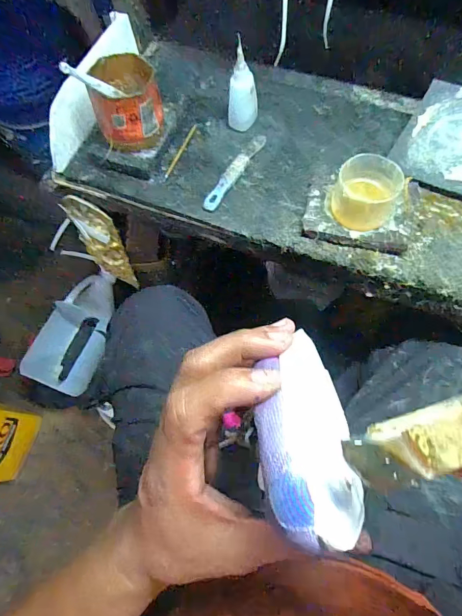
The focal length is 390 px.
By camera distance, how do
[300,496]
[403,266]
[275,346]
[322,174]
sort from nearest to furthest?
[300,496], [275,346], [403,266], [322,174]

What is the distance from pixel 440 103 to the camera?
0.458 meters

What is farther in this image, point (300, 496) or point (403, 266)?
point (403, 266)

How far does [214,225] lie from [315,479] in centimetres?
36.7

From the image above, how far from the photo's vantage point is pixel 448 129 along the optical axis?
0.450 m

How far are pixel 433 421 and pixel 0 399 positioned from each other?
3.021ft

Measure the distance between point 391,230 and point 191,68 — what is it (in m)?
0.378

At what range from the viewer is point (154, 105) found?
0.467m

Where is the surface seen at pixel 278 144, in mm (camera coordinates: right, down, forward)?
(62, -215, 509)

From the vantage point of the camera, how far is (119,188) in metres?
0.493

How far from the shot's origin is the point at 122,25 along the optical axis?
0.538 meters

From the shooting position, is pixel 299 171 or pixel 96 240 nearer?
pixel 299 171

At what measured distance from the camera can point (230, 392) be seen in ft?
0.521

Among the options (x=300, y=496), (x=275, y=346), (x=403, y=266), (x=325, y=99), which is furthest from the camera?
(x=325, y=99)

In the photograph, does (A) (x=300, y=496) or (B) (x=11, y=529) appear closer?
(A) (x=300, y=496)

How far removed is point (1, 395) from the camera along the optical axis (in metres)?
0.838

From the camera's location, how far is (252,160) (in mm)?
499

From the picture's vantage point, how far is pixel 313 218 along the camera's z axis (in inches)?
17.58

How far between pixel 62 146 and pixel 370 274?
0.418 metres

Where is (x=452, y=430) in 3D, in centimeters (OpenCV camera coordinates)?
(7.2, 4.0, 12.6)

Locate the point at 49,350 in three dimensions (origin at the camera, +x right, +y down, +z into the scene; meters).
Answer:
(-0.418, 0.098, 0.890)

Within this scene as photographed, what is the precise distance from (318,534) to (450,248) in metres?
0.390

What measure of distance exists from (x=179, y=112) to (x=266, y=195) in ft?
0.589
